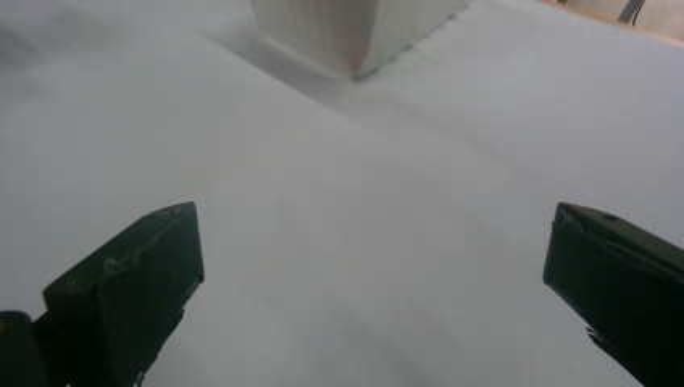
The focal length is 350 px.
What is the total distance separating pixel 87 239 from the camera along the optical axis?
0.203 metres

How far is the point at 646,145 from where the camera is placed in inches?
9.68

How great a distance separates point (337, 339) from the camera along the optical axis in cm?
16.9

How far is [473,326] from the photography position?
173 mm

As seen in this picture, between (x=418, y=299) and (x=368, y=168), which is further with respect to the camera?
(x=368, y=168)

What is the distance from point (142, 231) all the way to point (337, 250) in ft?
0.443

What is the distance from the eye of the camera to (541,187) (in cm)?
22.4

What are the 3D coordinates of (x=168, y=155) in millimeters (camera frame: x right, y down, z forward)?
(-120, -26, 242)

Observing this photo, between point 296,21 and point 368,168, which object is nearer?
point 368,168

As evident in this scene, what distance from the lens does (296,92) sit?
0.278 metres

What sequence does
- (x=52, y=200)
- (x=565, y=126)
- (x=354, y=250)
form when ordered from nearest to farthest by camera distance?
1. (x=354, y=250)
2. (x=52, y=200)
3. (x=565, y=126)

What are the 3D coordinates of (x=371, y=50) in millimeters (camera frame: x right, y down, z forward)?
(23, -106, 260)

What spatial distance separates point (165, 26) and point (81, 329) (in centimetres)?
36.9

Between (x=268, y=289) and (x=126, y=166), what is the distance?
0.138 metres

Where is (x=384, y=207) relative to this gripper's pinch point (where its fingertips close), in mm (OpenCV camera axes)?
(18, 2, 102)

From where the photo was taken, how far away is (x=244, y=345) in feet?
0.549

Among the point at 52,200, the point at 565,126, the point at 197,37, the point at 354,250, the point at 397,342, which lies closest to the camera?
the point at 397,342

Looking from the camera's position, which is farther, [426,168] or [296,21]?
[296,21]

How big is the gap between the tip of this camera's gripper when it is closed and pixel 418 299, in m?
0.090

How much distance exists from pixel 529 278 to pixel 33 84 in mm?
398

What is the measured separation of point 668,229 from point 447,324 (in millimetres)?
151

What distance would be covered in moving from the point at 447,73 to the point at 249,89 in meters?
0.165

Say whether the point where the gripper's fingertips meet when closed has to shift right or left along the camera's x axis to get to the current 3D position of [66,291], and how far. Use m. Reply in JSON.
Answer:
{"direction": "left", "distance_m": 0.051}

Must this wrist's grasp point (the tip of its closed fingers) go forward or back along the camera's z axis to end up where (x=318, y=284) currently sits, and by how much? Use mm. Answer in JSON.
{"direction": "forward", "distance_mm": 73}

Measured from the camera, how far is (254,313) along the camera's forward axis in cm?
17.6

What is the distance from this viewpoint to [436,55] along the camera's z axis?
0.310 meters

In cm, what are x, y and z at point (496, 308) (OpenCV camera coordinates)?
(7.9, 5.9, 17.9)
